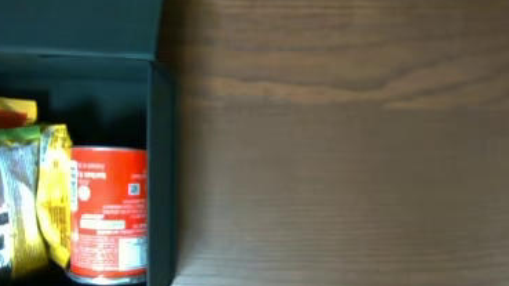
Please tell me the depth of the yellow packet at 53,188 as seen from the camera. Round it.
14 inches from the camera.
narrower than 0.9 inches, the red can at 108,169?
no
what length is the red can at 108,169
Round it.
4 inches or so.
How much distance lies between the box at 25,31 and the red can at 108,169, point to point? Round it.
Straight line: 4 inches.
